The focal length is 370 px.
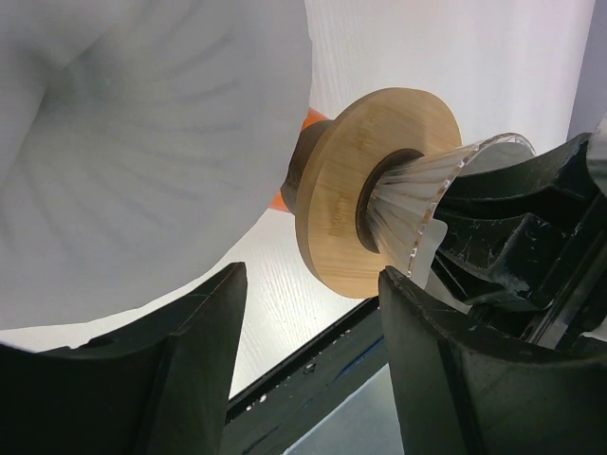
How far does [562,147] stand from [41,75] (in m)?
0.17

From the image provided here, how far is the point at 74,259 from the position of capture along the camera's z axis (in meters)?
0.10

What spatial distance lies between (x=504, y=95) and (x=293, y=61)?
48.4cm

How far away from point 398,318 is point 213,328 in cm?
5.5

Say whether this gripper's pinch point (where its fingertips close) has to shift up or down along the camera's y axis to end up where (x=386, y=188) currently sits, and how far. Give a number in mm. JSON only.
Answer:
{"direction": "up", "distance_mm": 38}

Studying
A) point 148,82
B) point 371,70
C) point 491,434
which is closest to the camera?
point 491,434

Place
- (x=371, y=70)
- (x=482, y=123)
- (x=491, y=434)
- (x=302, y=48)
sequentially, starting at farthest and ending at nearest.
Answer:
(x=482, y=123) → (x=371, y=70) → (x=302, y=48) → (x=491, y=434)

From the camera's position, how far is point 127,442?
0.06m

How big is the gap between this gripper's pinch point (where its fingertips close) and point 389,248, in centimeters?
4.4

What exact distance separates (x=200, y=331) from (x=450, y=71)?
414 mm

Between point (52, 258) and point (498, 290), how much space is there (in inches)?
5.09

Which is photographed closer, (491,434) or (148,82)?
(491,434)

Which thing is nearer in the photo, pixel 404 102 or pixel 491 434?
pixel 491 434

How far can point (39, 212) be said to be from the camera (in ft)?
0.33

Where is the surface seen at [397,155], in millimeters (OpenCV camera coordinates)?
(46, -37, 190)

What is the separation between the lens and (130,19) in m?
0.11

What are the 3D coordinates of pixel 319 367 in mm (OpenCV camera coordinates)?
(13, 172, 457)

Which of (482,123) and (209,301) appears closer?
(209,301)

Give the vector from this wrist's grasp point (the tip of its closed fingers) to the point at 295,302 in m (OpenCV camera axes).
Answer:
(-0.015, 0.060, 0.245)

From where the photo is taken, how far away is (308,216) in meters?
0.17

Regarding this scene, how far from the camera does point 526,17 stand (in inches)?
17.84

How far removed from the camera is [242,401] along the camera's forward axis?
403mm

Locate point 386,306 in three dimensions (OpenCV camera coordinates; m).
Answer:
(0.028, 0.028, 0.133)

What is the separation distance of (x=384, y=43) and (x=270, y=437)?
1.485 feet

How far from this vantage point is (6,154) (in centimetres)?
10.3

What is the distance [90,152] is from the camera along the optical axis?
4.75 inches

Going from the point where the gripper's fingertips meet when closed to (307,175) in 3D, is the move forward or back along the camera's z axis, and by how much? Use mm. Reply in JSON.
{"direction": "forward", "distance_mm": 25}
